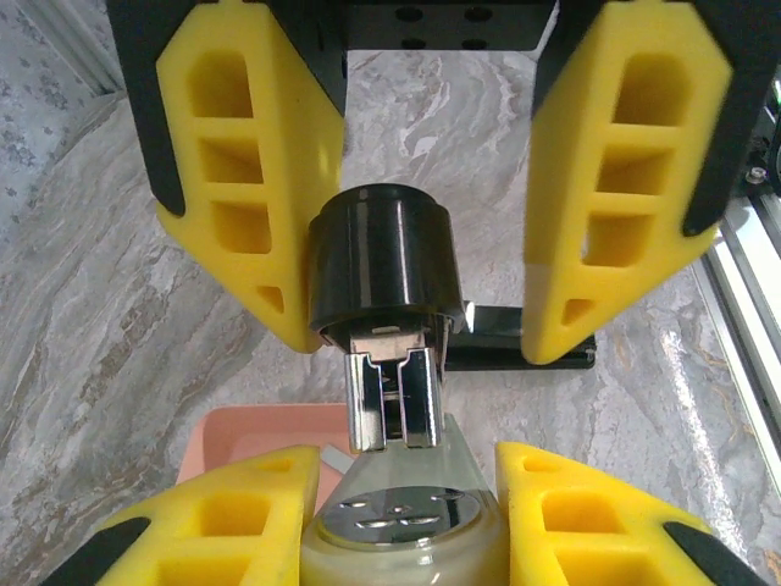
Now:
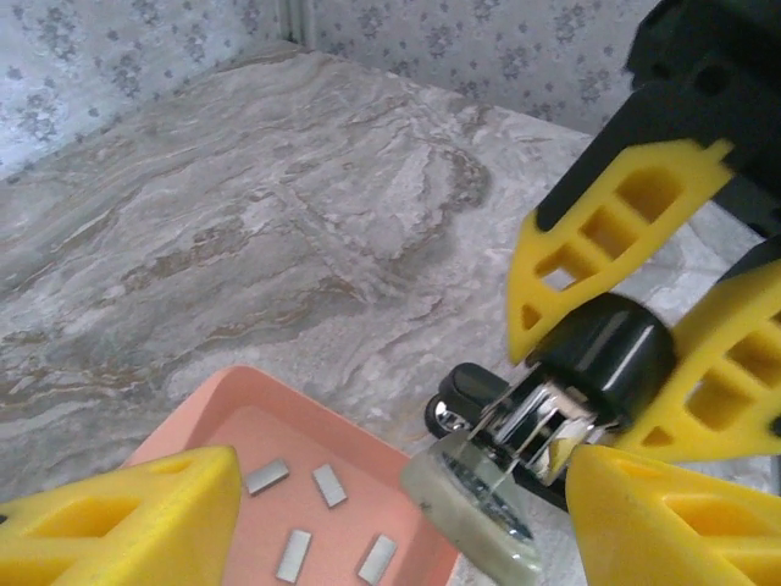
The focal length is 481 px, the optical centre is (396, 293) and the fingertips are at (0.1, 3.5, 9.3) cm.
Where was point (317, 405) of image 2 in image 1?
[293, 406]
